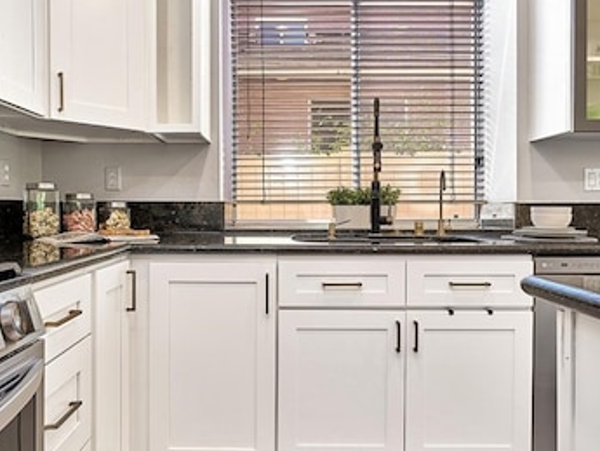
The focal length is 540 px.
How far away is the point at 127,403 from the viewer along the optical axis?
6.23 ft

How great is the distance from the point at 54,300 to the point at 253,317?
815 mm

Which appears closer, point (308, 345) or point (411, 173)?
point (308, 345)

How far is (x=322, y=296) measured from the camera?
6.52 feet

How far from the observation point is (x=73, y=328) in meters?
1.40

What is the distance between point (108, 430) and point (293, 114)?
1.74m

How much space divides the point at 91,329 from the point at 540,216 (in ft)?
6.08

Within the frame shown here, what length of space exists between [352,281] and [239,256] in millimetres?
421

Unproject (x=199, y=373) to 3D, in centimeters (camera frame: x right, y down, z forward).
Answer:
(-37, 53, 196)

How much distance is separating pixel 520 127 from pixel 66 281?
2.17 m

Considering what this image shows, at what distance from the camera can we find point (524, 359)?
2.04 metres

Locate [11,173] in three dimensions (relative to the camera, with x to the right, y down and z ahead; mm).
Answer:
(-1207, -219, 2188)

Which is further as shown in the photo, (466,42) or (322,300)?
(466,42)

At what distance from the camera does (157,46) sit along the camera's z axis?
2425mm

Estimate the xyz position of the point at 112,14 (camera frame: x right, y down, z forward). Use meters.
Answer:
(-0.72, -0.80, 1.99)

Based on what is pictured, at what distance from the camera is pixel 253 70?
9.06 feet

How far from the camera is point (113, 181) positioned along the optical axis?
2.51 meters

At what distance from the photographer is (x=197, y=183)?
8.39ft

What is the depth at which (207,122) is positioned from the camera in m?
2.40

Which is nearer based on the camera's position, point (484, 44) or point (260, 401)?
point (260, 401)

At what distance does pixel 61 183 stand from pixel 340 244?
1400mm
